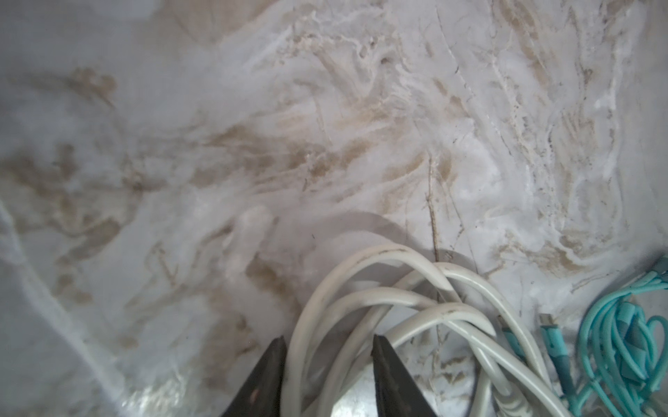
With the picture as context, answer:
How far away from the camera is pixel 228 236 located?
9.0 cm

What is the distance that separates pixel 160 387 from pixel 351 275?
0.253 feet

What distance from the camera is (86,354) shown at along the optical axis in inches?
2.99

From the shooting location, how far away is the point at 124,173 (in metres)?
0.080

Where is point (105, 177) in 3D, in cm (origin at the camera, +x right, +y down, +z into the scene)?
(-7.6, -1.3, 7.9)

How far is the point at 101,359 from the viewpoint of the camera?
0.077m

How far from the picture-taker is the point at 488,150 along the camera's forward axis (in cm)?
13.1

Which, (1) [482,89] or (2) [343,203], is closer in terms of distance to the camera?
(2) [343,203]

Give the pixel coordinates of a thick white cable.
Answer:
(379, 296)

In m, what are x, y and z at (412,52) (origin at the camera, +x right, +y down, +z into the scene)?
(0.041, -0.077, 0.117)

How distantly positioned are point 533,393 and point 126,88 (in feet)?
0.693

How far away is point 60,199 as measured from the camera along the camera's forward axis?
0.075m

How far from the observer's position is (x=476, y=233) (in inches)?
5.01

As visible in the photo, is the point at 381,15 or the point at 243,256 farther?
the point at 381,15

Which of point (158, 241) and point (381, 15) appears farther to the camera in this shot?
point (381, 15)

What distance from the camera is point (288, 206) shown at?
0.317 ft

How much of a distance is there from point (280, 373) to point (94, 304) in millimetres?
65

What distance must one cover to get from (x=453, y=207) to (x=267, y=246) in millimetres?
96
